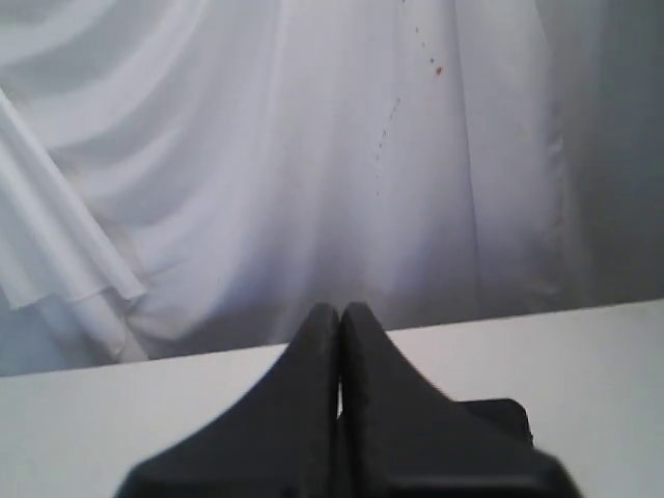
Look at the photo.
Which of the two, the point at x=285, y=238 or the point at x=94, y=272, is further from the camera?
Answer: point at x=94, y=272
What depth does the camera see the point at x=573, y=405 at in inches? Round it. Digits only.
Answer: 23
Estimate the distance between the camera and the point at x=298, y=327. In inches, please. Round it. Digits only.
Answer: 42
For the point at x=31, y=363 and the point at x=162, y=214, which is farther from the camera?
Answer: point at x=31, y=363
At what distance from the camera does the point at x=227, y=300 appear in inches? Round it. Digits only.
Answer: 42
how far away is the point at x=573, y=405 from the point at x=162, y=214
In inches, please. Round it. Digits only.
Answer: 32
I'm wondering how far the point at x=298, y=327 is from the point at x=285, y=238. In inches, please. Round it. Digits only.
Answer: 8
